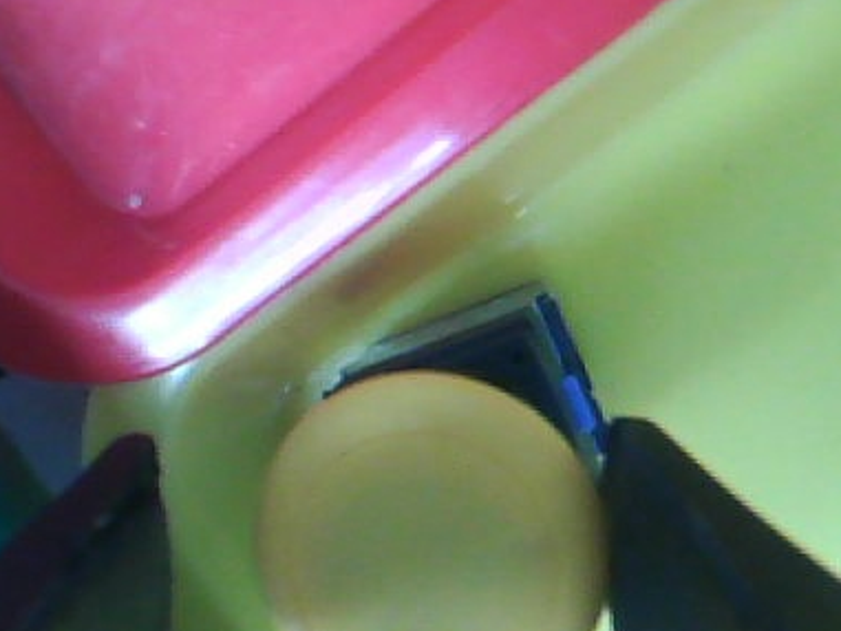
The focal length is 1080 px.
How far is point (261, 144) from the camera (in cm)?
19.2
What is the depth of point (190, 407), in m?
0.171
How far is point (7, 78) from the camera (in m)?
0.198
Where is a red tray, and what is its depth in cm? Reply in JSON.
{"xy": [120, 3], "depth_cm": 19.5}
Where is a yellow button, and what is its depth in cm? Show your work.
Pixel: (433, 561)
Endpoints: (259, 551), (603, 551)
Span in the image = 603 - 259 = 344 px
Physical span: about 3.7 cm
Distance = focal length * physical span / span in the image = 1080 * 3.7 / 344 = 11.6 cm
